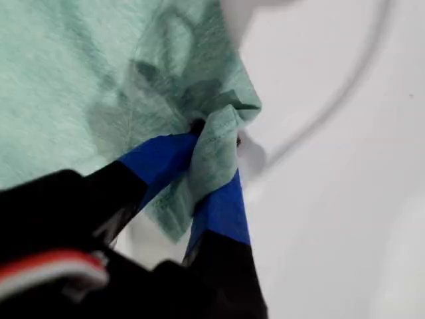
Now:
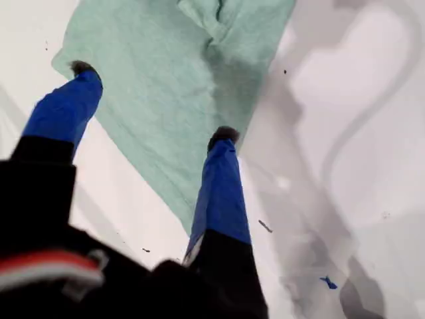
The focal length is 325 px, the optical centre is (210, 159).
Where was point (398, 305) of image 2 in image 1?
out of view
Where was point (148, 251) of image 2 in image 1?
out of view
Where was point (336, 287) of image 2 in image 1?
out of view
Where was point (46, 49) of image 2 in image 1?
out of view
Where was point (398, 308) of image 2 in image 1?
out of view
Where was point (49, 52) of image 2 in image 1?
out of view
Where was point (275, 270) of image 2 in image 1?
out of view
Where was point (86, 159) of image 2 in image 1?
out of view
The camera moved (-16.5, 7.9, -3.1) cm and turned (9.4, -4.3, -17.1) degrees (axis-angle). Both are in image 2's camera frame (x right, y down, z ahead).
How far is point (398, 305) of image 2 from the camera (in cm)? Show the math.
Same point in image 1: out of view, so can't triangulate
Depth ~ 27.0 cm
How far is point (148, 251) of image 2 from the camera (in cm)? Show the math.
Same point in image 1: out of view, so can't triangulate
Depth ~ 39.9 cm
